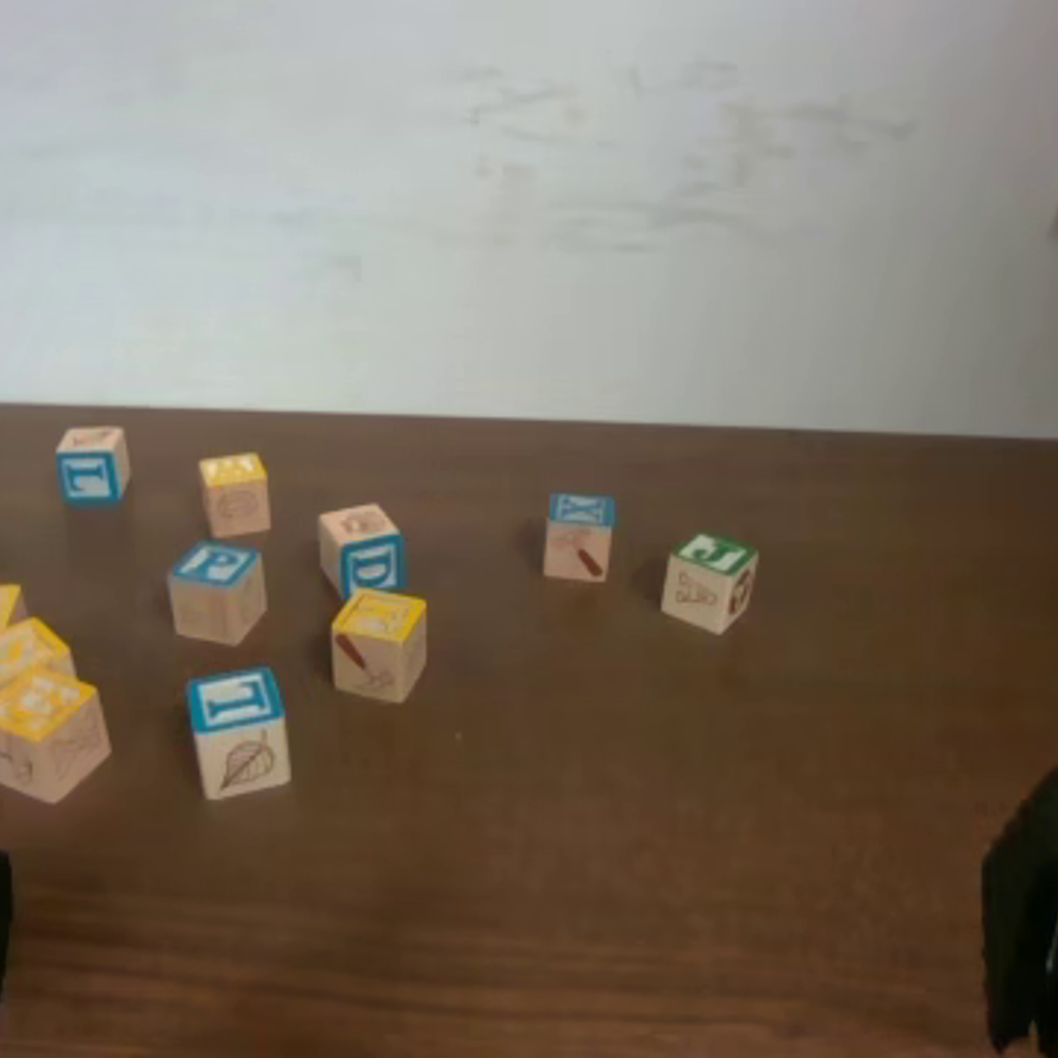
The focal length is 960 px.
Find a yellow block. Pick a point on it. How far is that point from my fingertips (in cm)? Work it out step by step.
Where the fingertips would meet: at (445, 876), depth ≈ 9.5 cm
Yellow block: at (380, 615), depth ≈ 37.5 cm
Forward = object depth - fingertip depth = 37.5 - 9.5 = 28.0 cm
Right of the fingertips ≈ -2.6 cm
Down from the fingertips ≈ 0.0 cm
Straight-line distance = sqrt(forward^2 + right^2 + down^2) = sqrt(28.0^2 + (-2.6)^2 + 0.0^2) = 28.1 cm
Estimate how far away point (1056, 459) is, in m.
0.60
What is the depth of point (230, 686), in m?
0.34
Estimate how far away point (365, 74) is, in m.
0.53
